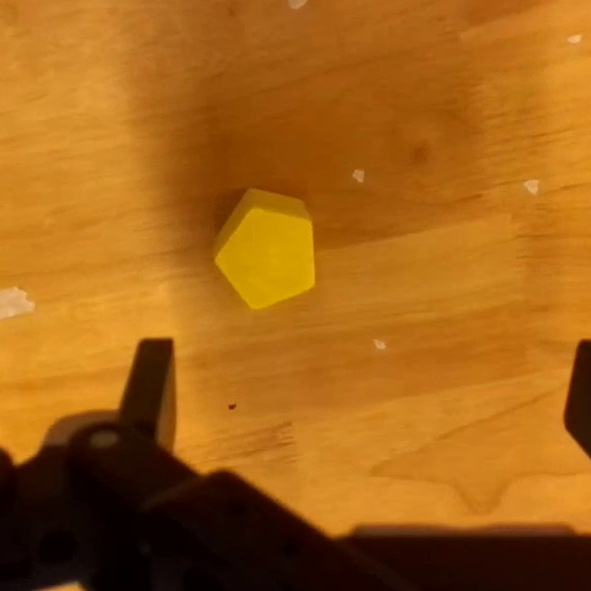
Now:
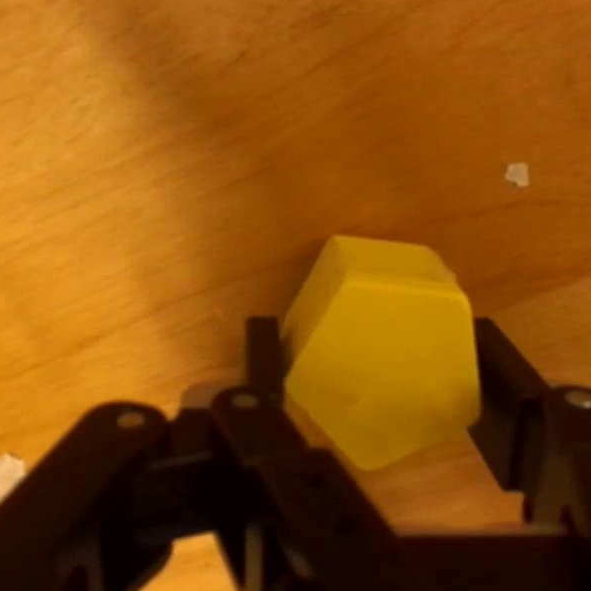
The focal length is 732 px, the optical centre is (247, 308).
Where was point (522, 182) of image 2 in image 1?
[360, 180]
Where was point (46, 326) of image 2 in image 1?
[63, 209]
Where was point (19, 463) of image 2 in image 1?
[23, 294]
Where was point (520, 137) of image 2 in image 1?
[363, 155]
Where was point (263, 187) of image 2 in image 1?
[218, 151]
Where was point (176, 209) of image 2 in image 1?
[163, 153]
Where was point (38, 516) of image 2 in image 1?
on the gripper
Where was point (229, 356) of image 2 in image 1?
[178, 247]
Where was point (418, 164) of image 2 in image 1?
[308, 158]
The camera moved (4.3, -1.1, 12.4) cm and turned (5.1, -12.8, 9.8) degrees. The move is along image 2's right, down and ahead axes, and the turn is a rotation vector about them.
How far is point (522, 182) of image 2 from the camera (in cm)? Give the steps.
Match in image 1: (360, 180)
Lens distortion: small
With the camera's turn undone = (360, 180) rotated by (-5.1, 12.8, -9.8) degrees = (513, 208)
Shift in y = 208 − 182 = 26 px
Pixels from centre = 208 − 308 = -100 px
Depth = (focal length × move down − pixels from centre × move ahead) / shift = (732 × (-1.1) − (-100) × 12.4) / 26 = (-805.2 − (-1240)) / 26 = 434.8 / 26 = 16.7 cm
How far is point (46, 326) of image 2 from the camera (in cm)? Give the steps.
Match in image 1: (63, 209)
Lens distortion: small
With the camera's turn undone = (63, 209) rotated by (-5.1, 12.8, -9.8) degrees = (222, 295)
Shift in x = 222 − 46 = 176 px
Pixels from centre = 222 − 247 = -25 px
Depth = (focal length × move right − pixels from centre × move ahead) / shift = (732 × 4.3 − (-25) × 12.4) / 176 = (3147.6 − (-310)) / 176 = 3457.6 / 176 = 19.6 cm
